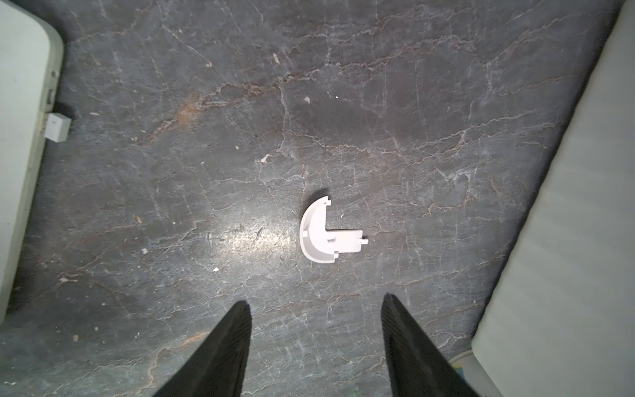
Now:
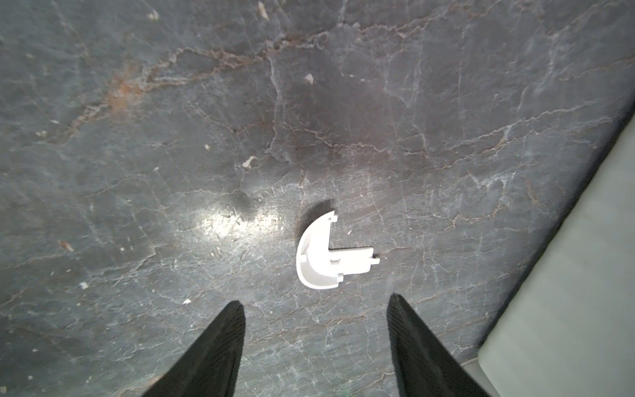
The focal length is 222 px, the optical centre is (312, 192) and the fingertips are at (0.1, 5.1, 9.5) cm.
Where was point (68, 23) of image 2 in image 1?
[160, 71]
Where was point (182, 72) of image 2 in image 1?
[224, 98]
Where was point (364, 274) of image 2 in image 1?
[356, 253]
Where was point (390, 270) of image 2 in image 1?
[378, 251]
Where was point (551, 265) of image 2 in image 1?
[522, 253]
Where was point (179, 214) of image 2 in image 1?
[215, 197]
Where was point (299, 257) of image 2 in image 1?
[302, 233]
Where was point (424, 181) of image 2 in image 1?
[399, 174]
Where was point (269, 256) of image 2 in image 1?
[279, 233]
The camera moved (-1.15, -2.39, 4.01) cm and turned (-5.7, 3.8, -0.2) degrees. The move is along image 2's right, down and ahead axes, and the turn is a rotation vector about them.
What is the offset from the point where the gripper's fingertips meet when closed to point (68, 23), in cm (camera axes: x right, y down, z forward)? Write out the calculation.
Same point in image 1: (160, 71)
Lens distortion: small
Without the rotation = (160, 71) rotated by (5.7, -3.8, 0.2) degrees = (127, 33)
Parallax in x = 127 - 68 = 59 px
Pixels from centre = 127 - 312 = -185 px
Depth = (focal length · move right - pixels from centre · move ahead) / parallax = (222 · (-1.15) - (-185) · 4.01) / 59 = (-255.3 - (-741.85)) / 59 = 486.55 / 59 = 8.2 cm
Right of the camera ≈ -9.0 cm
Down from the camera ≈ -5.9 cm
From the fingertips = (right, down, depth) - fingertips = (-9.0, -5.9, 8.2) - (0.1, 5.1, 9.5) = (-9.1, -11.0, -1.3) cm
Between the fingers? no
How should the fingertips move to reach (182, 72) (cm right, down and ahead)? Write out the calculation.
Same point in image 1: (224, 98)
Lens distortion: small
Without the rotation = (224, 98) rotated by (5.7, -3.8, 0.2) degrees = (202, 67)
Parallax in x = 202 - 182 = 20 px
Pixels from centre = 202 - 312 = -110 px
Depth = (focal length · move right - pixels from centre · move ahead) / parallax = (222 · (-1.15) - (-110) · 4.01) / 20 = (-255.3 - (-441.1)) / 20 = 185.8 / 20 = 9.3 cm
Right of the camera ≈ -5.4 cm
Down from the camera ≈ -4.7 cm
From the fingertips = (right, down, depth) - fingertips = (-5.4, -4.7, 9.3) - (0.1, 5.1, 9.5) = (-5.5, -9.8, -0.2) cm
Between the fingers? no
